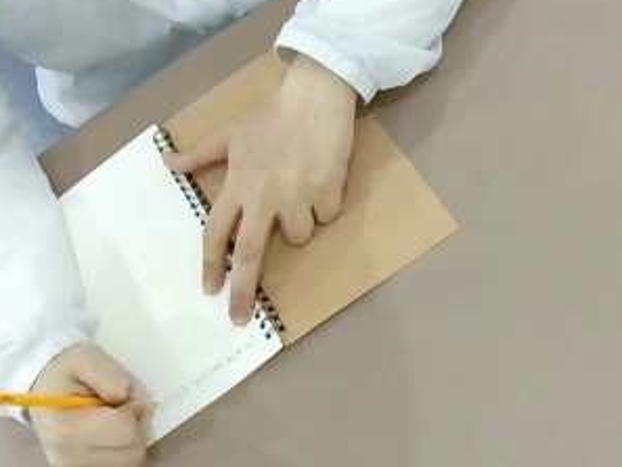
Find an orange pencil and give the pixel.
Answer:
(5,396)

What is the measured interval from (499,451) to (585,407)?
0.196 feet

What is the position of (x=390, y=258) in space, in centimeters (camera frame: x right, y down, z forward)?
(5.2, 1.6, 49.8)

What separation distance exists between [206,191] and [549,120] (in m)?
0.25

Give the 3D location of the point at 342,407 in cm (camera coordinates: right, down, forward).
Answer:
(1.9, 11.1, 47.6)

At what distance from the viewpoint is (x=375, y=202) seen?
51.4 cm

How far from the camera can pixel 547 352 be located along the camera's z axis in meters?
0.45

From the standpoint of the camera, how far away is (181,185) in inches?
21.82

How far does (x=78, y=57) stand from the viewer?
2.037 ft

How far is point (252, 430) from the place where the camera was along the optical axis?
19.20 inches

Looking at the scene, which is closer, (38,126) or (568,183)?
(568,183)

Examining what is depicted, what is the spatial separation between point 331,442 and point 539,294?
0.16 metres

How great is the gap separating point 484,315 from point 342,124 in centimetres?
15.5

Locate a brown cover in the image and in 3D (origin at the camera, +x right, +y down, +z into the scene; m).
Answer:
(375, 216), at (0.043, -0.011, 0.511)

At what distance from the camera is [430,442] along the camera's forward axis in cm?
45.4

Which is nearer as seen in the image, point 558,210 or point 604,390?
point 604,390

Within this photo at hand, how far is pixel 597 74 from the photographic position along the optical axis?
0.50 metres

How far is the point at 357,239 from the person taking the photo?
509 millimetres

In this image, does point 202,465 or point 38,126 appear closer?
point 202,465
